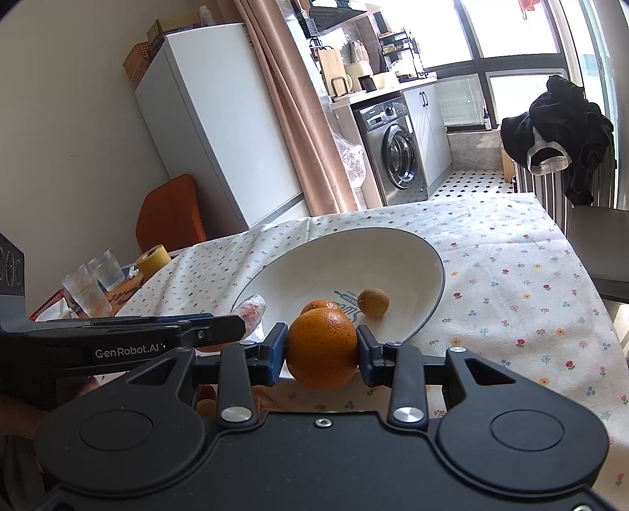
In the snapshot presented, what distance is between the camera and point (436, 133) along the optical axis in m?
2.199

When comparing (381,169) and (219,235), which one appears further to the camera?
(381,169)

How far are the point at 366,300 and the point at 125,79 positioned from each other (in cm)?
163.2

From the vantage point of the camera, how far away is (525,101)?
5.904 ft

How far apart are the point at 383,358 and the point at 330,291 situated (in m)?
0.218

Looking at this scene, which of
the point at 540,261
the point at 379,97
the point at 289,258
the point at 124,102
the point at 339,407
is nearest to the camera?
the point at 339,407

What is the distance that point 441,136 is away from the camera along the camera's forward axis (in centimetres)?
227.6

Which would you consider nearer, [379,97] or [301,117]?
[301,117]

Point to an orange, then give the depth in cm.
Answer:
[321, 348], 11.8 cm

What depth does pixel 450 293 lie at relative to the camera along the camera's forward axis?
0.254m

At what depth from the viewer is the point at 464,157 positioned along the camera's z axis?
7.942ft

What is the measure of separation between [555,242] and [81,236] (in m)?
1.606

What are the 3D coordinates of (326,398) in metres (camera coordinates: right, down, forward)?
(0.003, 0.107, 0.209)

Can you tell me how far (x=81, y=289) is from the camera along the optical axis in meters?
0.465

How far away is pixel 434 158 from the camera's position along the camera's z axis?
86.63 inches

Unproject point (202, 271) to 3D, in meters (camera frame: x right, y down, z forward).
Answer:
(-0.221, 0.022, 0.506)

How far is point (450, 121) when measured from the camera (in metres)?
2.350

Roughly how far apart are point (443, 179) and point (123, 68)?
250.9 cm
